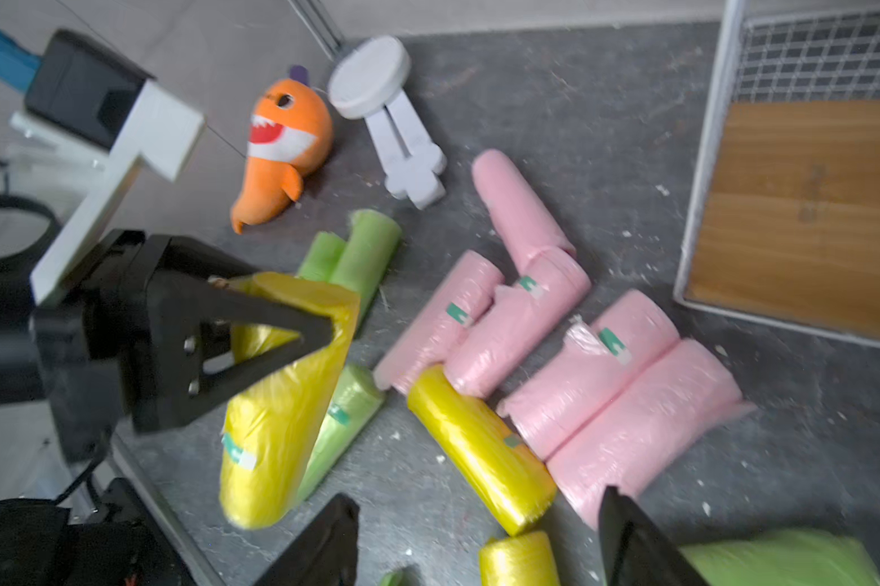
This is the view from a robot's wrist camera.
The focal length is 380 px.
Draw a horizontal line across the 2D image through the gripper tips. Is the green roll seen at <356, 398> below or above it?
In the 2D image, the green roll seen at <356, 398> is above the gripper tips.

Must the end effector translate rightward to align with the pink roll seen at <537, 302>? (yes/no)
yes

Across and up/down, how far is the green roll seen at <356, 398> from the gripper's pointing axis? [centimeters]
The sideways and vertical offset from the gripper's axis to the green roll seen at <356, 398> is 11.8 cm to the left and 14.3 cm down.

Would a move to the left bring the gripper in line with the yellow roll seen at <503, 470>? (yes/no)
no

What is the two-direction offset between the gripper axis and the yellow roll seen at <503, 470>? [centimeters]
Move the gripper 1.1 cm to the right and 13.6 cm down.

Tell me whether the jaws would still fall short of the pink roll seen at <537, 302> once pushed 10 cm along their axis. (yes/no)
yes

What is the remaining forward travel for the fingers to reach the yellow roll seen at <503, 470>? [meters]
The yellow roll seen at <503, 470>: 0.125 m.

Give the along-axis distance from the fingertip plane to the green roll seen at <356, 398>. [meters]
I'd say 0.204 m.

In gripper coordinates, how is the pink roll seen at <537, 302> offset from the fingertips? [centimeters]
Measured from the fingertips in the gripper's frame, the pink roll seen at <537, 302> lies 4.0 cm to the right, 5.4 cm down and 21.0 cm forward.

